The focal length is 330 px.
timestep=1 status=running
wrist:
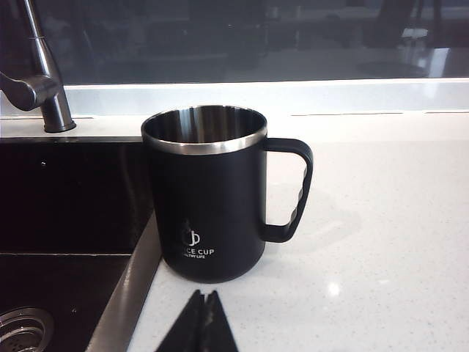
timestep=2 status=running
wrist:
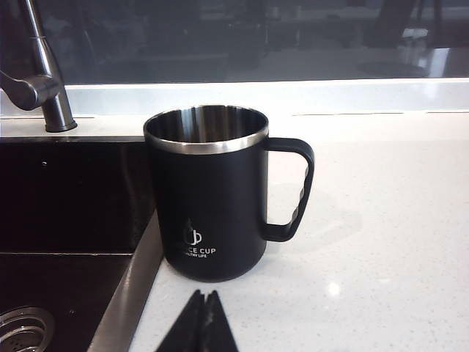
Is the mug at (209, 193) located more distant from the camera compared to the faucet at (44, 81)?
No
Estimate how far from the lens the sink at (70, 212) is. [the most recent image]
The sink at (70, 212) has a depth from the camera of 20.9 inches.
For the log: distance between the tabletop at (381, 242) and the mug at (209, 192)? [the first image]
Measured point to point, the tabletop at (381, 242) and the mug at (209, 192) are 6.4 inches apart.
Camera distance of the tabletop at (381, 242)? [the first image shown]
The estimated depth of the tabletop at (381, 242) from the camera is 10.9 inches.
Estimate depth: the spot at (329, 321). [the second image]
The spot at (329, 321) sits 8.3 inches from the camera.
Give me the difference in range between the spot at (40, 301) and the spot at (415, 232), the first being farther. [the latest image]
The depth of the spot at (40, 301) minus the depth of the spot at (415, 232) comes out to 7.8 inches.
